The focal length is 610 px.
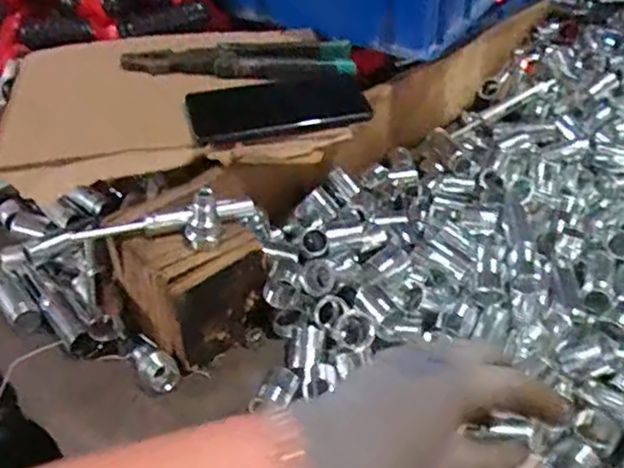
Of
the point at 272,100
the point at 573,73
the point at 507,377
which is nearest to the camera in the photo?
the point at 507,377

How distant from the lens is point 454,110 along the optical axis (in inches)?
31.61

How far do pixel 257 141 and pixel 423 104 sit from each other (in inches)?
10.80

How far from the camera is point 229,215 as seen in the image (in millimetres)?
486

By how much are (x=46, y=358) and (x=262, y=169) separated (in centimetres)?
24.6

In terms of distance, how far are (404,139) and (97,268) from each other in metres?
0.391

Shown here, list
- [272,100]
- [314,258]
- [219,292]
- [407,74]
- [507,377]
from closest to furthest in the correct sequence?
[507,377]
[219,292]
[314,258]
[272,100]
[407,74]

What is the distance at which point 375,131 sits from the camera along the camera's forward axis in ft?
2.255

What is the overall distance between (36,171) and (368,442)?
0.393 metres

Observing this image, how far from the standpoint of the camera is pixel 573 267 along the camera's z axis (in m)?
0.527

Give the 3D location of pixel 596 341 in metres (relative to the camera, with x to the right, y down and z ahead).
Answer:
(0.210, 0.080, 0.455)

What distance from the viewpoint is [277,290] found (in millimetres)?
512

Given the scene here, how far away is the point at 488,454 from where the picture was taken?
1.071 ft

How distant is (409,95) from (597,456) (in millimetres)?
425

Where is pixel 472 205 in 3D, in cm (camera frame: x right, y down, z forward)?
(16.5, -3.0, 63.2)

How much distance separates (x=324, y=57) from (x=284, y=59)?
0.040m

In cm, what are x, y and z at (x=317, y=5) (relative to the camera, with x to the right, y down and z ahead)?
(0.7, -25.5, 68.8)

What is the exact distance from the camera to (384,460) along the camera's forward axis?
305 millimetres

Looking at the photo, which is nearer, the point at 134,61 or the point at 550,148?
the point at 134,61

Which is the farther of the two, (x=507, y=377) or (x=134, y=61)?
(x=134, y=61)

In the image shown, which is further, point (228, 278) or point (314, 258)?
point (314, 258)

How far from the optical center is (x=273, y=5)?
0.742 m

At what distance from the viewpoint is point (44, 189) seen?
54.8 centimetres
